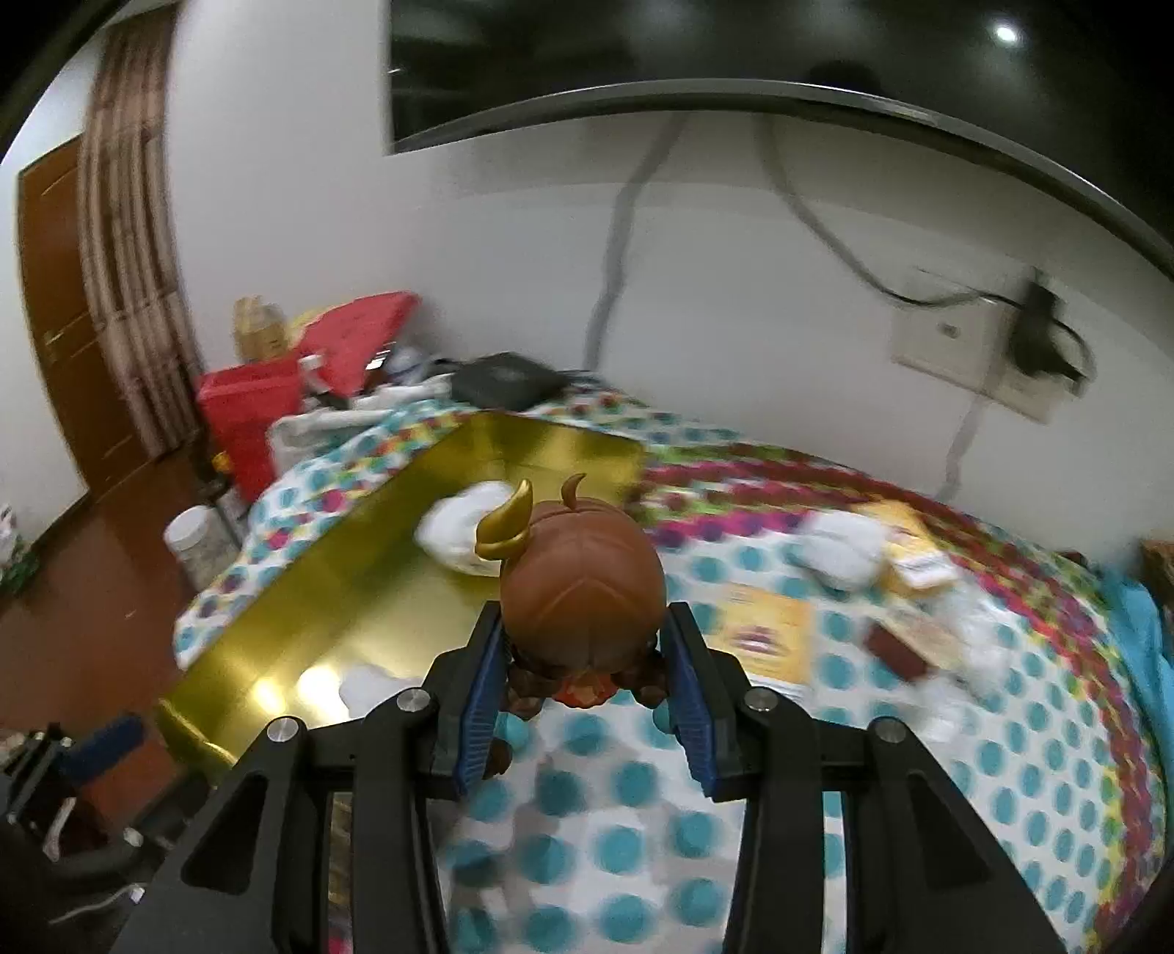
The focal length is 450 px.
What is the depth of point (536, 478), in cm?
36.8
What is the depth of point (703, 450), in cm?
40.9
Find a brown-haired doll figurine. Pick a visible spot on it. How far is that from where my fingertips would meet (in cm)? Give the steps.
Where the fingertips would meet: pixel (589, 623), depth ≈ 12.9 cm
Brown-haired doll figurine: pixel (580, 568), depth ≈ 9.5 cm
Ahead = object depth - fingertip depth = 9.5 - 12.9 = -3.4 cm
Right of the fingertips ≈ -0.2 cm
Down from the fingertips ≈ -2.2 cm
Straight-line distance = √(ahead² + right² + down²) = √((-3.4)² + (-0.2)² + (-2.2)²) = 4.1 cm
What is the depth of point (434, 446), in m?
0.325
